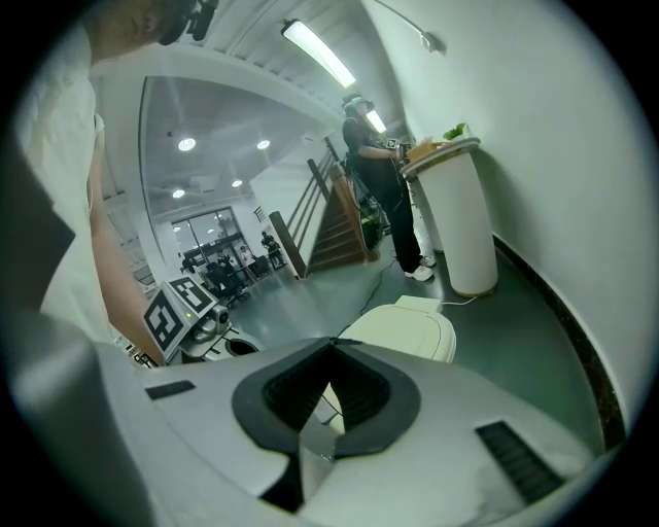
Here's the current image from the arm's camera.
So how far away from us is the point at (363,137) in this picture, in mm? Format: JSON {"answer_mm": 925}
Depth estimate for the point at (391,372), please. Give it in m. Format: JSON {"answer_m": 0.055}
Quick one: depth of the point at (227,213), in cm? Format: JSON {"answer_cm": 551.5}
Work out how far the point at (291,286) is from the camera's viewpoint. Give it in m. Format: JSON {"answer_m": 2.785}
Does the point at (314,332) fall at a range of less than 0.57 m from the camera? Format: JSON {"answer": false}
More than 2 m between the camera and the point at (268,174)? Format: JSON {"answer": true}
